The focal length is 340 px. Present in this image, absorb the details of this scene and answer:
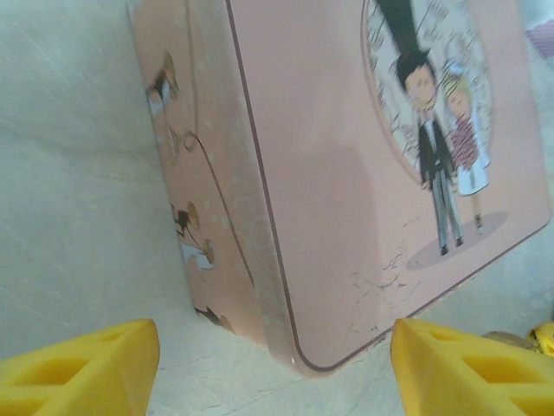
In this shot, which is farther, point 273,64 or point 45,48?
point 45,48

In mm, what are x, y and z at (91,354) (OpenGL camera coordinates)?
(-38, -30, -70)

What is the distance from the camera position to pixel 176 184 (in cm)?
15.6

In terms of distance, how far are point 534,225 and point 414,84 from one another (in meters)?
0.14

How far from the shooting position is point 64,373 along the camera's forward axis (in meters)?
0.07

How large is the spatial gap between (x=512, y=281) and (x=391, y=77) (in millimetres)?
372

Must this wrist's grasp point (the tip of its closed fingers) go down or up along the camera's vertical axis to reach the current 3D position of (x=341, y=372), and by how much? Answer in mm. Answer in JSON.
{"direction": "down", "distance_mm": 75}

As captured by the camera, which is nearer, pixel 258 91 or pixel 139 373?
pixel 139 373

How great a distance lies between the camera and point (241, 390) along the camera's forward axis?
186 millimetres

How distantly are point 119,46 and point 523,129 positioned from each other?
0.25m

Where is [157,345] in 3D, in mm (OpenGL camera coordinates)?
(-31, -37, -92)

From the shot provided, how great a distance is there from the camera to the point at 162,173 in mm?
169

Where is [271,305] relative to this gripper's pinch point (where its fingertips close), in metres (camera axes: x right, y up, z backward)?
(-0.001, 0.005, -0.014)

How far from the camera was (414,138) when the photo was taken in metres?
0.15

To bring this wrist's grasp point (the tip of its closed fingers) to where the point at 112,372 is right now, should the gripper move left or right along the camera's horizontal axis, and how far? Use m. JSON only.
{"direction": "left", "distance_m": 0.033}

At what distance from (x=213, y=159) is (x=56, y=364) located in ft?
0.25

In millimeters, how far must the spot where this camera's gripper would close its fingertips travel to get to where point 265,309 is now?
17

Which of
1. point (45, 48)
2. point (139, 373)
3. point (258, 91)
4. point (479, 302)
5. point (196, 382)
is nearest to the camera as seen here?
point (139, 373)

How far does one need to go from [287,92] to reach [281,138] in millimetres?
16

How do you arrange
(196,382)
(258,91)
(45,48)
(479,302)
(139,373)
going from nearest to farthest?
(139,373) < (258,91) < (45,48) < (196,382) < (479,302)

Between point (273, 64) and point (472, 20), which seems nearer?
point (273, 64)

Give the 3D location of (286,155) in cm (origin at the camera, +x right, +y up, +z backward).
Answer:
(0.4, 1.7, -10.8)

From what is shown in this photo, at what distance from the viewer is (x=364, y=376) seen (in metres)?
0.24

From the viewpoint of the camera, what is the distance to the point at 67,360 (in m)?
0.07

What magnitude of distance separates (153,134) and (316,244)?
105 millimetres

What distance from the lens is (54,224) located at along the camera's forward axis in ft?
0.47

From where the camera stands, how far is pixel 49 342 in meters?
0.14
